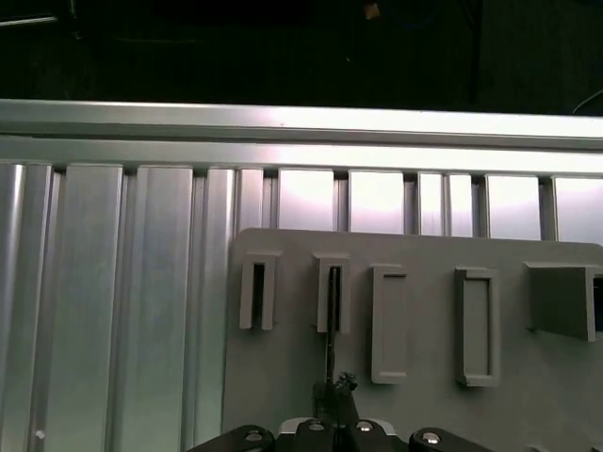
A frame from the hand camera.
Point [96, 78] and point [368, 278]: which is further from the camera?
point [96, 78]

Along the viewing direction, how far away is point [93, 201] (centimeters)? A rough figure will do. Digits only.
20

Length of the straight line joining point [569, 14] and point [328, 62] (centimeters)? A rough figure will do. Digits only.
74

